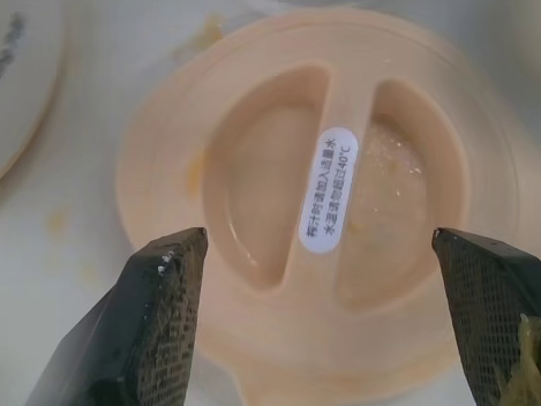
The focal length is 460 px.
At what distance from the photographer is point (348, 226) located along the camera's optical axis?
0.138 meters

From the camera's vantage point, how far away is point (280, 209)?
0.469 ft

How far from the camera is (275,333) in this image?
0.131 m

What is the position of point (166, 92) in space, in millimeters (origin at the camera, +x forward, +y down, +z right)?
(151, -36, -34)

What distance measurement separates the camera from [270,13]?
0.164 meters

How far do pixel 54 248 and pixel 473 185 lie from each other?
0.135 metres

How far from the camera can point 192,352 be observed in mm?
89

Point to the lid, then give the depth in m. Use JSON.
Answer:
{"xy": [336, 218], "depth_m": 0.133}

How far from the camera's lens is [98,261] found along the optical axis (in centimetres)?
14.6

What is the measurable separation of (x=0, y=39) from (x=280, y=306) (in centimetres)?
13.3

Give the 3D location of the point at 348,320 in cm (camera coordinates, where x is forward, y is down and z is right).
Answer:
(13.1, 3.4, 2.3)

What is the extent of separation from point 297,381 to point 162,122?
90mm

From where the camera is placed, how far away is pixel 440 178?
14.0 cm

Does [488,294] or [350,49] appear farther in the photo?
[350,49]

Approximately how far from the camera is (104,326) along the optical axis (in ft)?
0.212

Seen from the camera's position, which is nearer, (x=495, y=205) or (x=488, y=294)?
(x=488, y=294)
